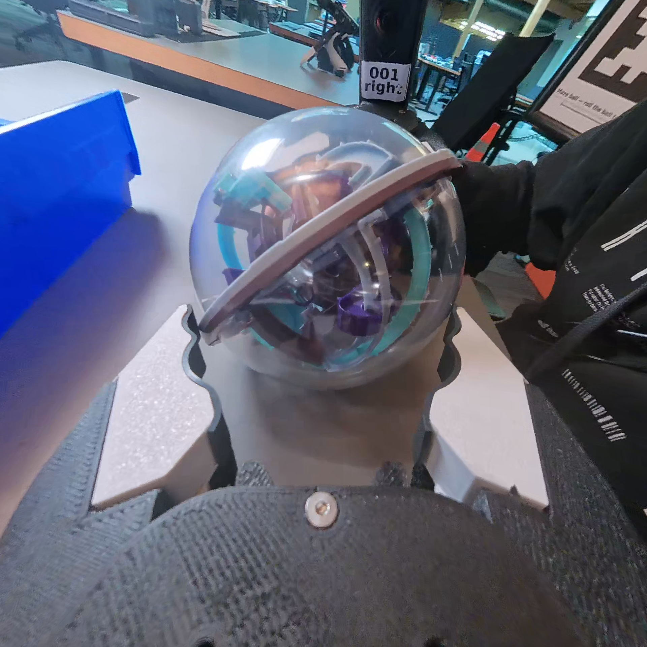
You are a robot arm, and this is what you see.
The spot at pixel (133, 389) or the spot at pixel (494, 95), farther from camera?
The spot at pixel (494, 95)
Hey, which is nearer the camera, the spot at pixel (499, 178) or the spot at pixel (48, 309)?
The spot at pixel (48, 309)
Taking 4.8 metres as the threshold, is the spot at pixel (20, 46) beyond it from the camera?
No
